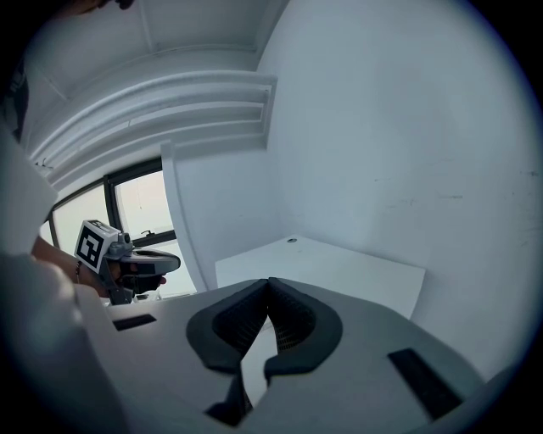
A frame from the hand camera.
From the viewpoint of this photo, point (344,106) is 0.407 m away.
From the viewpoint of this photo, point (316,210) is 0.796 m away.
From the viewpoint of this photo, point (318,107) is 0.530 m away.
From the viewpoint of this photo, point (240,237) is 1.257 m away.
